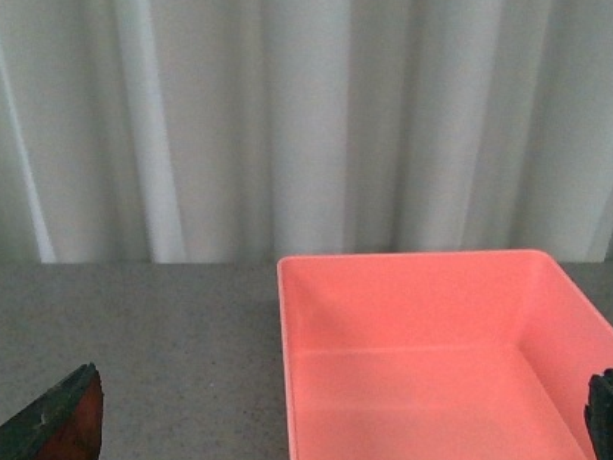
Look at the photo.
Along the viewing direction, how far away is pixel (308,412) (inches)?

~18.9 in

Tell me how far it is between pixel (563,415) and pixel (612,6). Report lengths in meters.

~0.388 m

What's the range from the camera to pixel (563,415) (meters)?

~0.479 m

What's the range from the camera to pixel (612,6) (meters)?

~0.577 m

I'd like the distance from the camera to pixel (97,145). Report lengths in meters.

~0.649 m

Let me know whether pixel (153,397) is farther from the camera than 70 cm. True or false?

false

